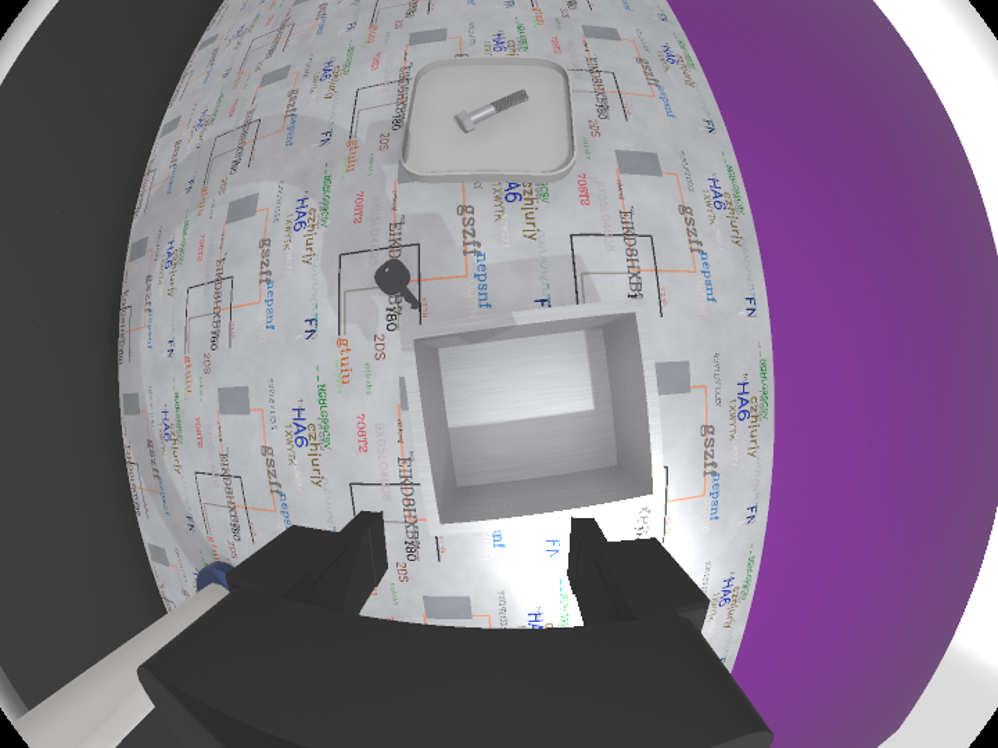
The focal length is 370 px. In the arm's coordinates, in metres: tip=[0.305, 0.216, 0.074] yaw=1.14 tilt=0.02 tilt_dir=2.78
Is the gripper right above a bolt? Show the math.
Bolt: at (489, 111)
Spot straight below the gripper: (492, 454)
Error right in the picture ≈ -0.006 m
Error up in the picture ≈ 0.287 m
Picture right, in the arm's axes = (cos(yaw), sin(yaw)) = (cos(1.14), sin(1.14)) = (0.418, 0.909)
Picture up, in the arm's axes = (-sin(yaw), cos(yaw)) = (-0.909, 0.418)
Move = error right × picture right + error up × picture up = -0.006 × (0.418, 0.909) + 0.287 × (-0.909, 0.418) = (-0.263, 0.115) m
Goal = tip + move = (0.305, 0.216) + (-0.263, 0.115) = (0.042, 0.331) m
Distance to move = √((-0.263)² + 0.115²) = 0.287 m
Lined up (within 0.02 m)? 0.287 ≥ 0.02, so no
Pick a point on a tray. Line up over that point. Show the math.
Tray: at (498, 139)
Spot straight below the gripper: (492, 454)
Error right in the picture ≈ 0.001 m
Error up in the picture ≈ 0.264 m
Picture right, in the arm's axes = (cos(yaw), sin(yaw)) = (cos(1.14), sin(1.14)) = (0.418, 0.909)
Picture up, in the arm's axes = (-sin(yaw), cos(yaw)) = (-0.909, 0.418)
Move = error right × picture right + error up × picture up = 0.001 × (0.418, 0.909) + 0.264 × (-0.909, 0.418) = (-0.240, 0.111) m
Goal = tip + move = (0.305, 0.216) + (-0.240, 0.111) = (0.065, 0.327) m
Distance to move = √((-0.240)² + 0.111²) = 0.264 m
Lined up already (within 0.02 m)? 0.264 ≥ 0.02, so no
